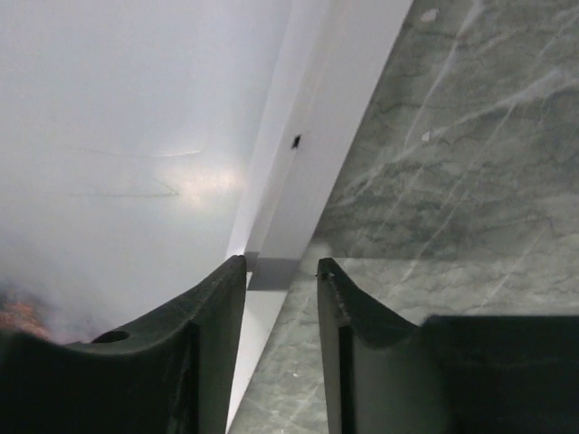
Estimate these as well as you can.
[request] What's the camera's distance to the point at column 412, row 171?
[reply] Looks like 0.138 meters.
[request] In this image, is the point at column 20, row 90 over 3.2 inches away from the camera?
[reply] yep
